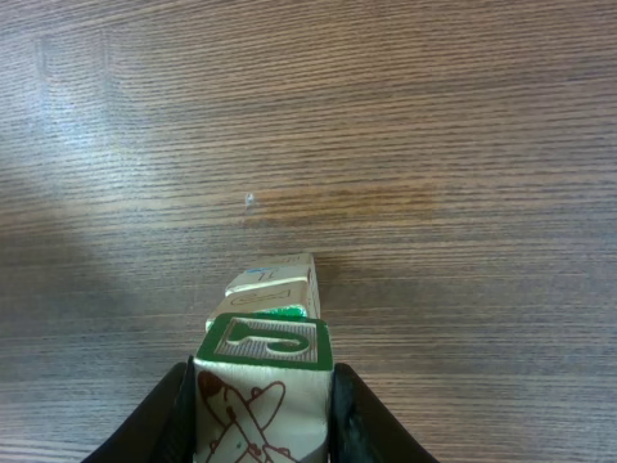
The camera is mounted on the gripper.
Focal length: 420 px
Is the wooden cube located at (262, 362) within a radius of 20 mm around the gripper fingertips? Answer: Yes
